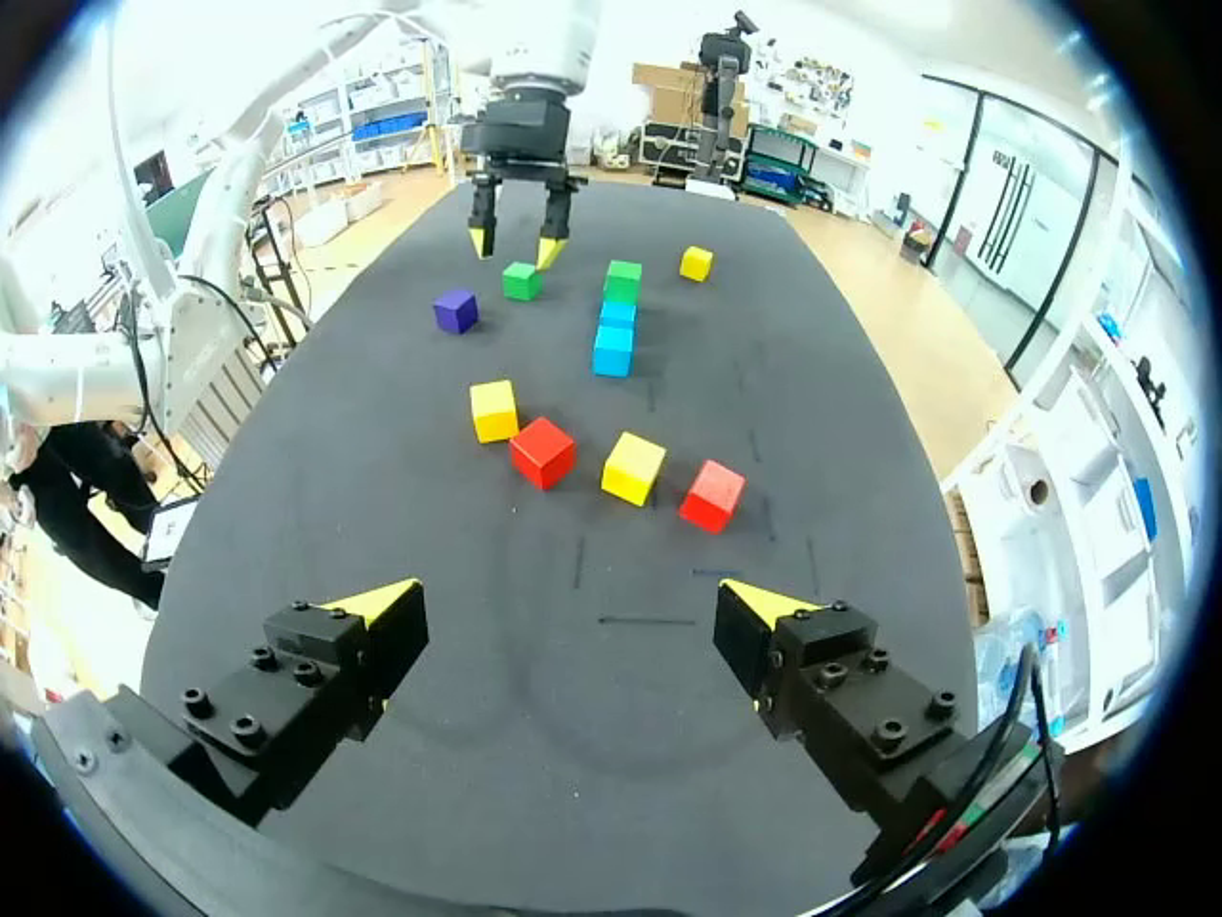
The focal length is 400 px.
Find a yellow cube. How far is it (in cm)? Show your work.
Position in the image: (634, 463)
Edges: (618, 494), (645, 440)
Size in pixels = sqrt((645 - 618)^2 + (494 - 440)^2) = 60 px
True size: about 3.9 cm
Depth = focal length * true size / size in pixels = 400 * 3.9 / 60 = 26.0 cm
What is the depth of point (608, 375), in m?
0.337
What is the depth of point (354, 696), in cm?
6.0
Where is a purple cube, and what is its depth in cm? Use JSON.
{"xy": [455, 310], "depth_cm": 34.4}
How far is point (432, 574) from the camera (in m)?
0.227
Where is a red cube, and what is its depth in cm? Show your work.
Position in the image: (715, 495)
Edges: (698, 526), (727, 468)
Size in pixels = sqrt((727 - 698)^2 + (526 - 468)^2) = 65 px
True size: about 4.2 cm
Depth = focal length * true size / size in pixels = 400 * 4.2 / 65 = 25.8 cm
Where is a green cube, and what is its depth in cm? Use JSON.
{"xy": [621, 287], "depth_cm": 34.1}
